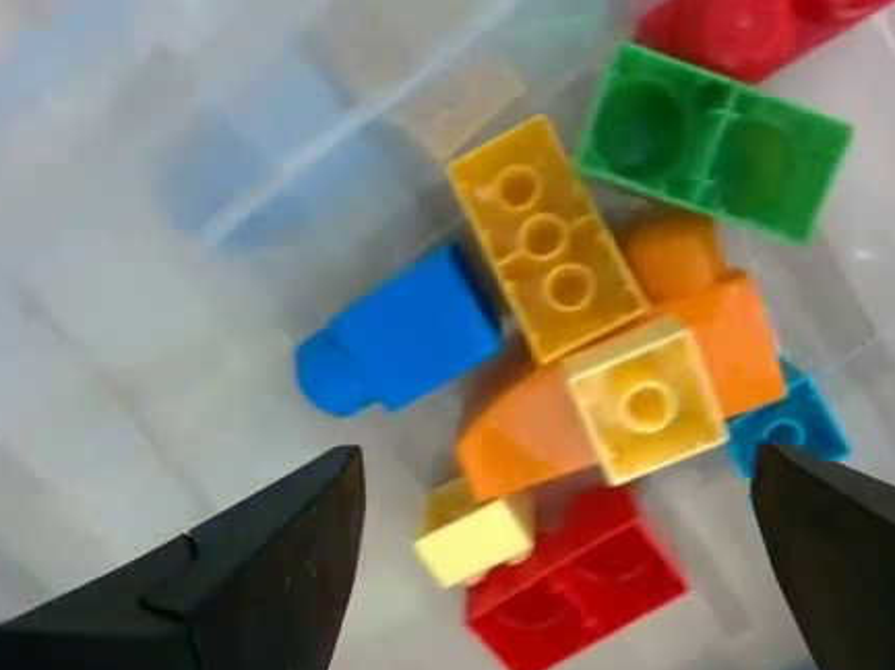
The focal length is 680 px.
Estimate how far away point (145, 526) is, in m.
0.24
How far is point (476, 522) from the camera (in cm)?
19.8
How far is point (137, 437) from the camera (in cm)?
23.1
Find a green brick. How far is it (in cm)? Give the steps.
Pixel: (705, 143)
Endpoints: (598, 105), (827, 189)
Size in the image = sqrt((827 - 598)^2 + (189 - 105)^2) = 244 px
True size ≈ 6.3 cm
Depth = focal length * true size / size in the image = 680 * 6.3 / 244 = 17.6 cm
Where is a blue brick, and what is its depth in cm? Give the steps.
Pixel: (416, 331)
Endpoints: (309, 396), (477, 295)
Size in the image = sqrt((477 - 309)^2 + (396 - 295)^2) = 196 px
True size ≈ 5.7 cm
Depth = focal length * true size / size in the image = 680 * 5.7 / 196 = 19.8 cm
